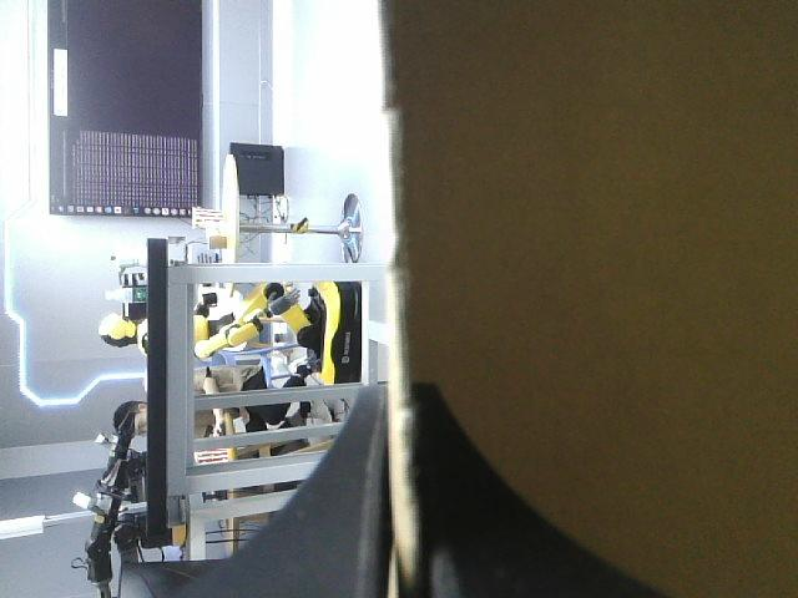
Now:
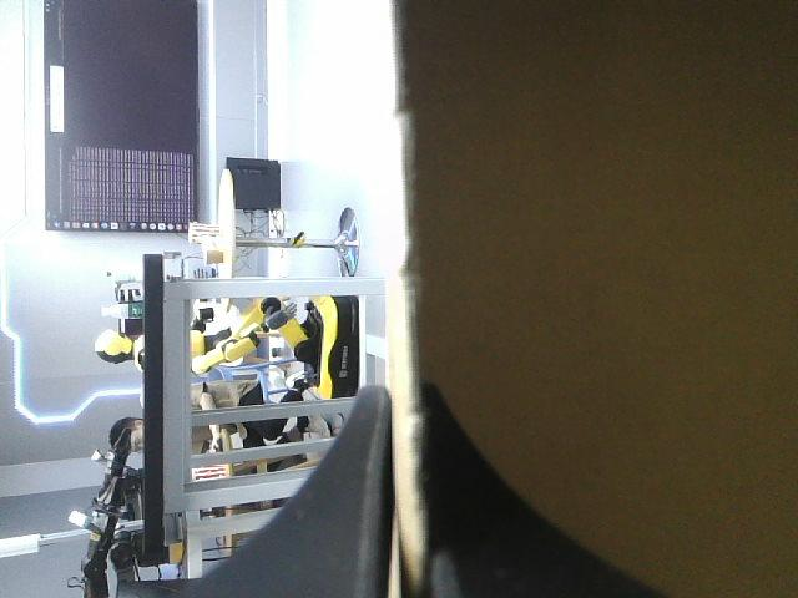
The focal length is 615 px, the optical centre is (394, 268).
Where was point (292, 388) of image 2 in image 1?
[295, 373]
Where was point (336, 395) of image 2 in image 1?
[338, 381]
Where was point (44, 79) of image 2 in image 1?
[48, 63]
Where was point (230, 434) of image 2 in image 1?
[233, 418]
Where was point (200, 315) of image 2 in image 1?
[203, 300]
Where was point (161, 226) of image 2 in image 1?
[165, 210]
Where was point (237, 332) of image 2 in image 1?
[240, 317]
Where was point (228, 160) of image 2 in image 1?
[232, 145]
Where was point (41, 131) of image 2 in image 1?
[45, 115]
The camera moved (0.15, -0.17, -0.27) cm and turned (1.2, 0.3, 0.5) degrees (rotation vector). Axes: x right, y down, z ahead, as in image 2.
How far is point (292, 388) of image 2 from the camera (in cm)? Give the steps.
In image 1: (295, 373)
Lens distortion: small
Corrected for the turn = (295, 373) rotated by (-1.2, -0.3, -0.5) degrees = (292, 387)
Disparity in y = 387 - 388 = -1 px, too small to triangulate
Depth ~ 384.4 cm
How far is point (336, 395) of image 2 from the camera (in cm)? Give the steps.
In image 1: (338, 381)
Lens distortion: small
Corrected for the turn = (338, 381) rotated by (-1.2, -0.3, -0.5) degrees = (336, 395)
Disparity in x = 336 - 336 = 0 px, too small to triangulate
Depth ~ 337.8 cm
